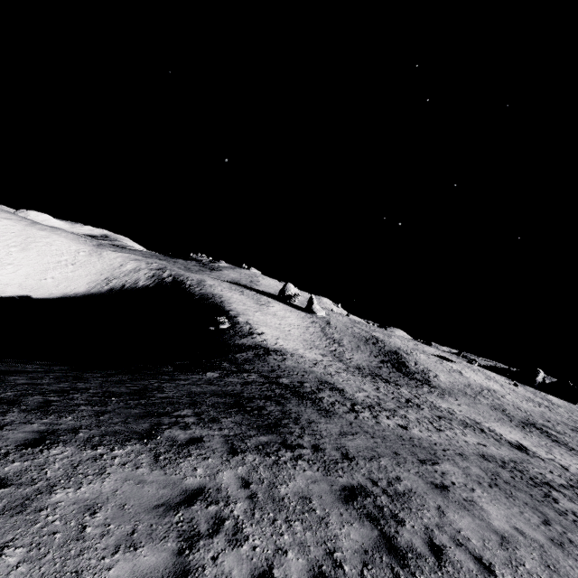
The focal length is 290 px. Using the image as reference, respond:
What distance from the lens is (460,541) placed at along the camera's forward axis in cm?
654

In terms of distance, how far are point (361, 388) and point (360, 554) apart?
2639 cm

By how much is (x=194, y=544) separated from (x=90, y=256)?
296 feet

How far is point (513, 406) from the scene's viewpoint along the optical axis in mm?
57281

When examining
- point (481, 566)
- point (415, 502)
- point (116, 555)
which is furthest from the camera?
point (415, 502)

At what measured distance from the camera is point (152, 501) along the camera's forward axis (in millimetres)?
4867

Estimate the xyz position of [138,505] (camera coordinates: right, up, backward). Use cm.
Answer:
(-245, -352, -470)

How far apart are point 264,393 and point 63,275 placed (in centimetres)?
7553

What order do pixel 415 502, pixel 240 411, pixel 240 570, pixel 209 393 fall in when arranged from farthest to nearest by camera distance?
pixel 209 393 > pixel 240 411 > pixel 415 502 > pixel 240 570

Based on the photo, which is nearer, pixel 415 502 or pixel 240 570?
pixel 240 570

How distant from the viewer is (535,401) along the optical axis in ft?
254

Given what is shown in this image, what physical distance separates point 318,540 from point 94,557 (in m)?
3.51

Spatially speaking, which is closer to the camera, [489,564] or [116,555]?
[116,555]

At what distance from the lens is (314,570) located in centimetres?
448

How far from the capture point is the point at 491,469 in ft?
46.1

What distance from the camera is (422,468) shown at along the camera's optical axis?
10.7 meters

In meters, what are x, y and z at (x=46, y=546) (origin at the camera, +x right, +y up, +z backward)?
(-3.01, -3.20, -3.58)

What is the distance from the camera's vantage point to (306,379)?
26.1 m

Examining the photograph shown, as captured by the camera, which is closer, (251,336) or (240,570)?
(240,570)

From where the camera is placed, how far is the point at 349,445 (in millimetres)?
10867

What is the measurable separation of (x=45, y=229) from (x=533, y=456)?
10557cm

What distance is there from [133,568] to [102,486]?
1.70 metres

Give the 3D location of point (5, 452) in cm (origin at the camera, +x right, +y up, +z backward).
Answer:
(-487, -280, -497)
